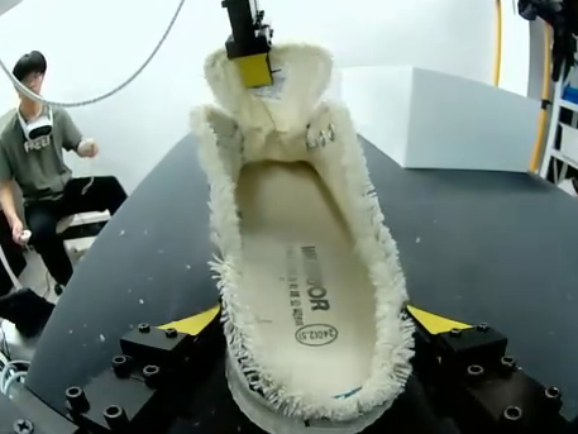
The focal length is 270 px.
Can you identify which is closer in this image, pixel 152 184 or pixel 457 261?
pixel 457 261

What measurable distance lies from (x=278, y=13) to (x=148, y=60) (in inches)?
30.33

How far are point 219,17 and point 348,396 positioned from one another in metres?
1.583

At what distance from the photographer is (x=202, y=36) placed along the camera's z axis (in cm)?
115.5

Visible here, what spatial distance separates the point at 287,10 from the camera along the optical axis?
1.159 meters

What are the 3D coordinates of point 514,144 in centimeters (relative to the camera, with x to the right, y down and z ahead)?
(37.8, -12.6, 32.4)

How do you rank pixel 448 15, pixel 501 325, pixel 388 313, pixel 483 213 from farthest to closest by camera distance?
pixel 448 15 → pixel 483 213 → pixel 501 325 → pixel 388 313

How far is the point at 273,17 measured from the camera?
3.848 ft

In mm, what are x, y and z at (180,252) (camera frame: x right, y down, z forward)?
(-84, 27, 193)

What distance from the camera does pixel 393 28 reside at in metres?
1.195

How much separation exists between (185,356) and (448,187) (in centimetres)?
31.8

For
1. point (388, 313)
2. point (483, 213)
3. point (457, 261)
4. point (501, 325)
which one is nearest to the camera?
point (388, 313)

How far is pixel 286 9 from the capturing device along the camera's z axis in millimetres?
1157

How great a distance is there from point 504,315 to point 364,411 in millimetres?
119

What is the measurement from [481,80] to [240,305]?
2004mm

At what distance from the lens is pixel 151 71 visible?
3.998 feet

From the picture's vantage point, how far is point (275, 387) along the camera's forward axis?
7.3 centimetres

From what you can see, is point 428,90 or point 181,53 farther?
point 181,53

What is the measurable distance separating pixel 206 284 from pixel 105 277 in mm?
88

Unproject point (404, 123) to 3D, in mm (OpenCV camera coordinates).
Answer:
(153, -128, 323)

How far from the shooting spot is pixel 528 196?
0.259m

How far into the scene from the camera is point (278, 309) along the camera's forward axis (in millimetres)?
116

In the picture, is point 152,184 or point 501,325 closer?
point 501,325
